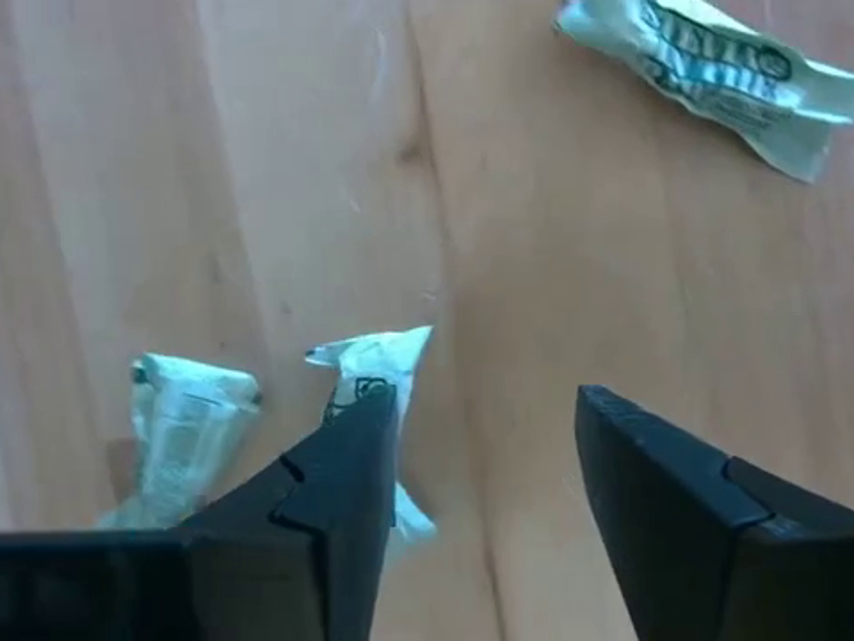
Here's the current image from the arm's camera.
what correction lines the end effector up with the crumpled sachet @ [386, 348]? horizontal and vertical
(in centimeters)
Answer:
Left 2.2 cm, up 0.7 cm.
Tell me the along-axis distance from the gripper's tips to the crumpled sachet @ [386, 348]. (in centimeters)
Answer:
1.6 cm.
